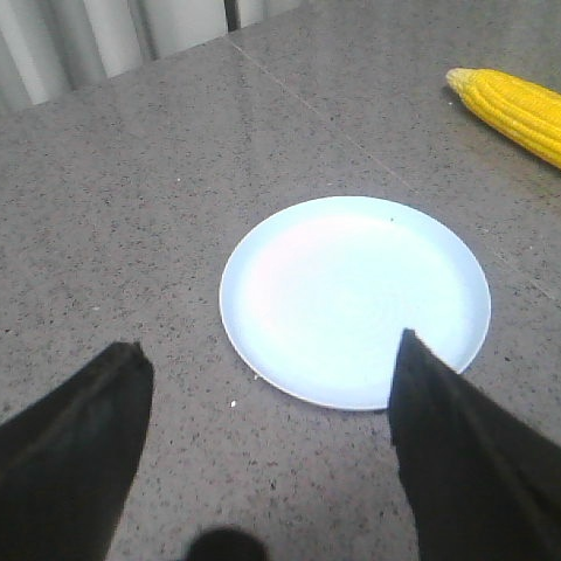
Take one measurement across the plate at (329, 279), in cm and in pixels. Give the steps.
Actual span ≈ 18.0 cm
Edges: (240, 353), (466, 246)
Apparent span = sqrt((466 - 240)^2 + (353 - 246)^2) = 250 px
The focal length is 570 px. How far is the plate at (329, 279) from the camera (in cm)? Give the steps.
Depth = focal length * actual span / apparent span = 570 * 18.0 / 250 = 41.0 cm
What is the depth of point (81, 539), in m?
0.088
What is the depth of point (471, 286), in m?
0.398
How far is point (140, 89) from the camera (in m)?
0.617
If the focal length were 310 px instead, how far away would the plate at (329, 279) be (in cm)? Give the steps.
Depth = focal length * actual span / apparent span = 310 * 18.0 / 250 = 22.3 cm
